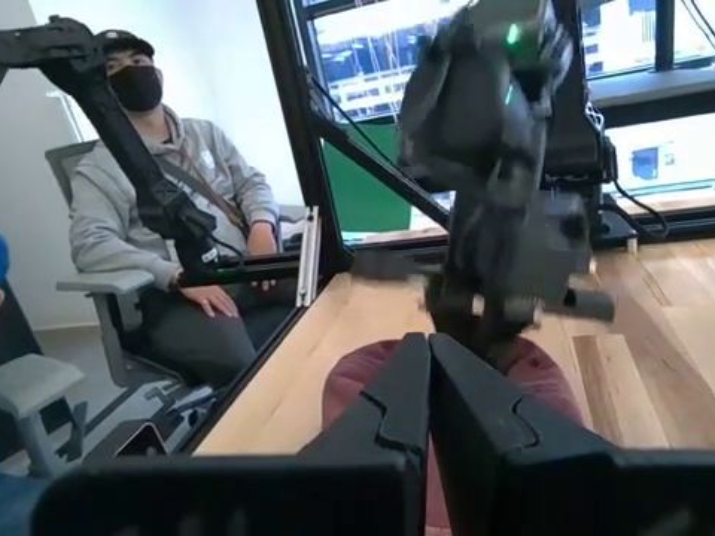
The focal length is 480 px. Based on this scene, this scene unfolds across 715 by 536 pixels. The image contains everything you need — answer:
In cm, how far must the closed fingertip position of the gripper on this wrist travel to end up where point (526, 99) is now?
22.6

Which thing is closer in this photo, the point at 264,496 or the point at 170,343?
the point at 264,496

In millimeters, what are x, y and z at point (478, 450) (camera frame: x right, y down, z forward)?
(17, 25, 66)

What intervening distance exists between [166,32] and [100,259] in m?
1.435

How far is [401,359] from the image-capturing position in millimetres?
89

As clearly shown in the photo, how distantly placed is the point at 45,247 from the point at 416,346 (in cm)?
239.3

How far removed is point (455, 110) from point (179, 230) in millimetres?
619

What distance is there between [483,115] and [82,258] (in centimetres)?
129.7

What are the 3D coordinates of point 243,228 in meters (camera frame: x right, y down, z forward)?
(-0.355, -0.124, 1.542)

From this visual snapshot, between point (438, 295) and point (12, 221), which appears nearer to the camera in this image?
point (438, 295)

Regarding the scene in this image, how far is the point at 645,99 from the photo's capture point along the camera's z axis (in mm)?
944

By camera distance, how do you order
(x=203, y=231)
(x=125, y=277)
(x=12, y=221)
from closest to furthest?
1. (x=203, y=231)
2. (x=125, y=277)
3. (x=12, y=221)

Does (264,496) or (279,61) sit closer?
(264,496)

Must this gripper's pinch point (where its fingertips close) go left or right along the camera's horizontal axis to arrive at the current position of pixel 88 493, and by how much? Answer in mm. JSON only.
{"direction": "left", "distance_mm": 36}

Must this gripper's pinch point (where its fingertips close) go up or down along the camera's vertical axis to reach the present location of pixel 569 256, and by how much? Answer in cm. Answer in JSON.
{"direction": "up", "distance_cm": 2.5}

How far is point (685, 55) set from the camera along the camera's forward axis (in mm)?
1342

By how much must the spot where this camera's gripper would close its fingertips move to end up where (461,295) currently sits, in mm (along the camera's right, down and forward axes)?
(50, -1, 197)

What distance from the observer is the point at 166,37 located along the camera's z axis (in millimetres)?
2246

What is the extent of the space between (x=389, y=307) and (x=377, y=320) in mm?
35

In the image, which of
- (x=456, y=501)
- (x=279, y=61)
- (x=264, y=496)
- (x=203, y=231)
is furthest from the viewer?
(x=203, y=231)

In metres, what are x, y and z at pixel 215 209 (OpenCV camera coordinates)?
(-0.436, -0.181, 1.517)

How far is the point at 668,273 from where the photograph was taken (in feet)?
1.721

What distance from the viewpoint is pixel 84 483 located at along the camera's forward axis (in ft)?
0.118

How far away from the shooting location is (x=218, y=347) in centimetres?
126.5

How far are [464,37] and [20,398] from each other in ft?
2.561

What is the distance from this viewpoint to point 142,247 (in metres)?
1.363

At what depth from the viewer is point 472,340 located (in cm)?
31.2
